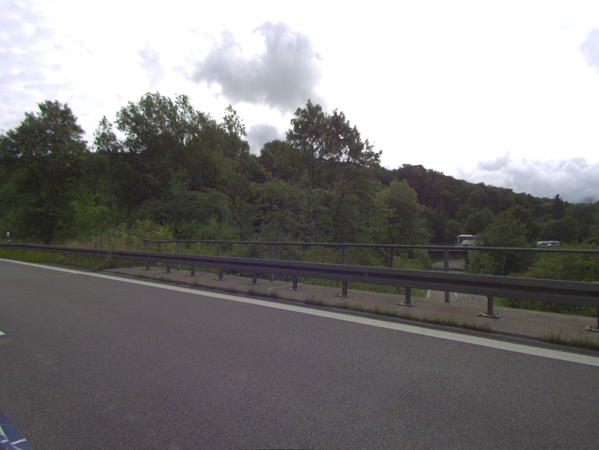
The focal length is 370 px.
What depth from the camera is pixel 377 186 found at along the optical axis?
3553 centimetres

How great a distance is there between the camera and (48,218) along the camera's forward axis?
29.6 metres

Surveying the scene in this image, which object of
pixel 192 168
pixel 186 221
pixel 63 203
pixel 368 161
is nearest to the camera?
pixel 186 221

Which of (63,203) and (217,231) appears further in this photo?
(63,203)

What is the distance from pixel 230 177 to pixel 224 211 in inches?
451

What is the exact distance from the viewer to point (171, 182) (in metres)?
32.4

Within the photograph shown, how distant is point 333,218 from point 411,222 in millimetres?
20255

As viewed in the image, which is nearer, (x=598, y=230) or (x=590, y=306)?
(x=590, y=306)

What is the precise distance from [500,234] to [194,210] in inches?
2114

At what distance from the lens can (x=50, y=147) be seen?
112 ft

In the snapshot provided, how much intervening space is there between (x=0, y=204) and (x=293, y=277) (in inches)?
3307

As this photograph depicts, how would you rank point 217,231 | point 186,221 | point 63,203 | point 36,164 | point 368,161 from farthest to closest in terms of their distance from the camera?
point 368,161 → point 63,203 → point 36,164 → point 186,221 → point 217,231

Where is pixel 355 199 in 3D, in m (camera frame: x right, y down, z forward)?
(6.02, -2.67, 40.32)

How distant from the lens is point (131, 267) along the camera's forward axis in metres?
13.8

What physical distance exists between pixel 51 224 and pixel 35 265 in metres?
14.8

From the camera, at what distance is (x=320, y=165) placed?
3667 centimetres

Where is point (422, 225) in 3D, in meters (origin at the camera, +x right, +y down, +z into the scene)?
(17.31, 0.01, 53.56)

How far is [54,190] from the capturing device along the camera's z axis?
98.9ft

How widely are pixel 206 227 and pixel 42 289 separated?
50.8 feet

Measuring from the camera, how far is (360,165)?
37.1 m

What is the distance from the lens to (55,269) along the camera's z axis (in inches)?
606

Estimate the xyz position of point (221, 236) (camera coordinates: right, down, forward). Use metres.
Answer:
(-4.69, 0.68, 22.33)

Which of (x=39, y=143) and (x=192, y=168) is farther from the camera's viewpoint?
(x=192, y=168)
